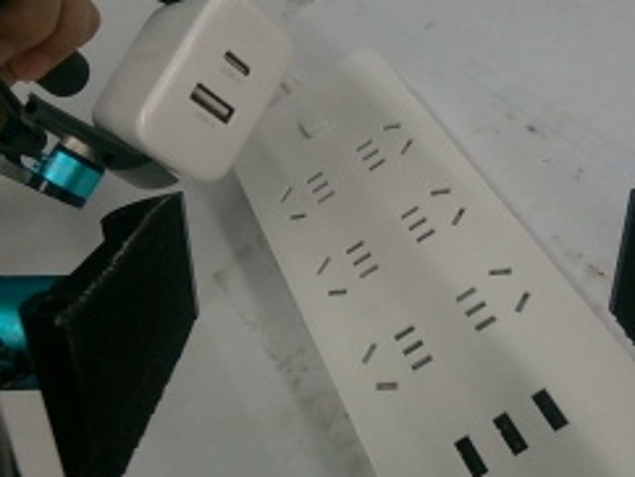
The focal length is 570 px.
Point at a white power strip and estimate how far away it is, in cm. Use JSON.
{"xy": [520, 428], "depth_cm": 17.3}
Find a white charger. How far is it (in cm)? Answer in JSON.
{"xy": [187, 93], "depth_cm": 14.4}
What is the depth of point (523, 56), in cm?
27.7
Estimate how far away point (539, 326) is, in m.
0.185
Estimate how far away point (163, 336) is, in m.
0.097
